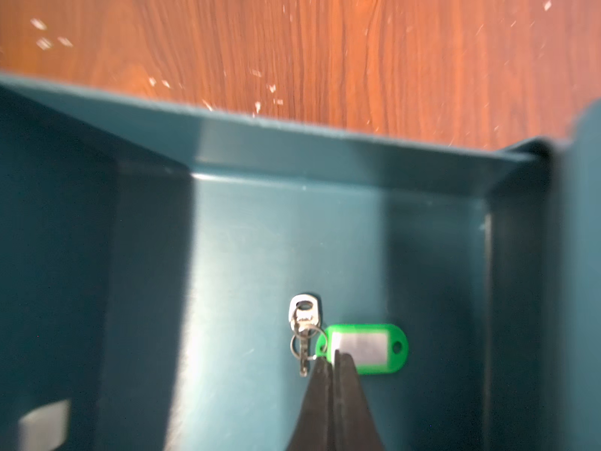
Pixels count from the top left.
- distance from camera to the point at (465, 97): 24.7 cm.
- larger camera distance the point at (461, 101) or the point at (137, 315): The point at (461, 101).
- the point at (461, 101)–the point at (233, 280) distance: 27.0 cm.
